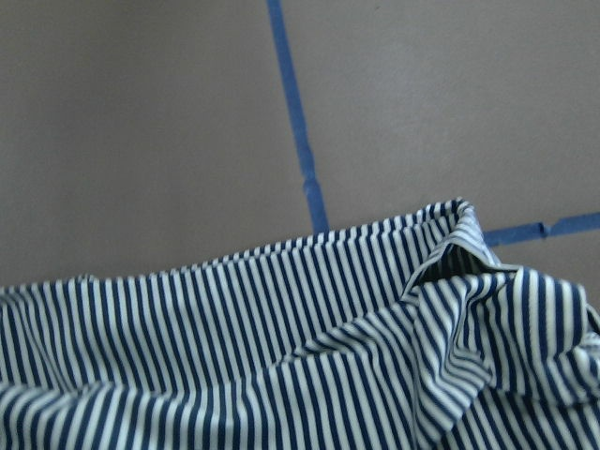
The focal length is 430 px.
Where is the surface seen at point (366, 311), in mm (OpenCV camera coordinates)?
(36, 48, 238)

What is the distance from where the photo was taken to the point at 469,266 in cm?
23.4

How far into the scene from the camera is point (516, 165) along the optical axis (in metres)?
0.268

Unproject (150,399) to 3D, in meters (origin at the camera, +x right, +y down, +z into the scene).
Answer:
(-0.079, 0.093, 0.228)

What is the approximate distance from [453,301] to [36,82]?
32.2 cm

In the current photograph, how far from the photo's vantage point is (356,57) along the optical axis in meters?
0.305

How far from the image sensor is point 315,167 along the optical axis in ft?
0.910

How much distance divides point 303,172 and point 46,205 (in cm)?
16.9

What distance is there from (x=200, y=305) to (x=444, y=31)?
0.250m

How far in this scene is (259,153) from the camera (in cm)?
28.4

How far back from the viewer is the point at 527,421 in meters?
0.214

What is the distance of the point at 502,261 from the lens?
24.9 cm

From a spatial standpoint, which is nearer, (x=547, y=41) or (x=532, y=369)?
(x=532, y=369)

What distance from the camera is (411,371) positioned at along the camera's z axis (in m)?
0.225

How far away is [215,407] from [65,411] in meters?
0.079

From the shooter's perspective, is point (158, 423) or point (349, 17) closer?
point (158, 423)

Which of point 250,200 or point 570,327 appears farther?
point 250,200

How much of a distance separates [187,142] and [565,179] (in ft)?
0.787

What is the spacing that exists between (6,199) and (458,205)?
0.947 ft

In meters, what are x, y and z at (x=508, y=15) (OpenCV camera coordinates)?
(0.148, -0.148, 0.308)

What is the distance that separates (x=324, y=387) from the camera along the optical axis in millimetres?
225

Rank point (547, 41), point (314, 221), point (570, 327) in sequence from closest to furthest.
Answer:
1. point (570, 327)
2. point (314, 221)
3. point (547, 41)

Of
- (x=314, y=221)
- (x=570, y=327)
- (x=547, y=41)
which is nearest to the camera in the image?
(x=570, y=327)
